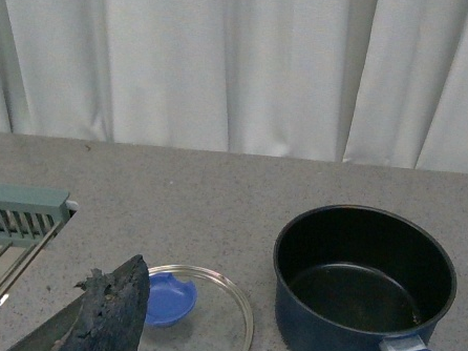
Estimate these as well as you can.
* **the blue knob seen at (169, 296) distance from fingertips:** 315 mm.
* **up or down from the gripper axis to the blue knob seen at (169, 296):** Down.
